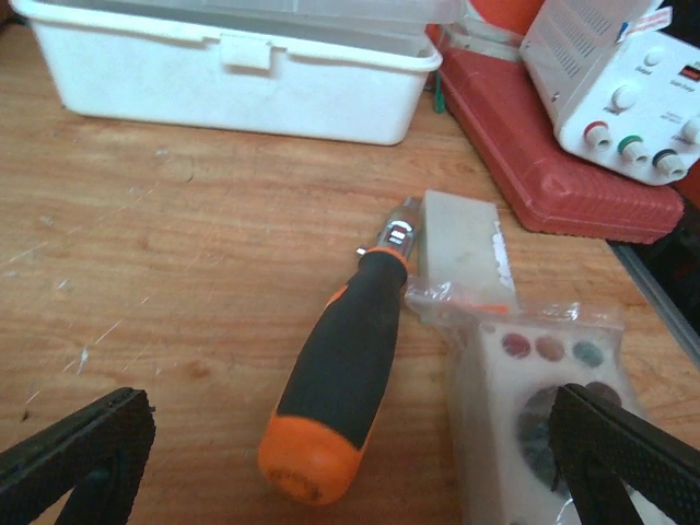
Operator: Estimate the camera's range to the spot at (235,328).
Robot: Approx. 199mm.
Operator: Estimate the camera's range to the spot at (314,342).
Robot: Approx. 165mm.
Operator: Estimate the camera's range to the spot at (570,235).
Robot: Approx. 299mm.
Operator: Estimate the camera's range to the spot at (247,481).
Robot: Approx. 154mm.
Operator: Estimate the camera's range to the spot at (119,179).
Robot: Approx. 256mm.
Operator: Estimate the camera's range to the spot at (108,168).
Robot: Approx. 262mm.
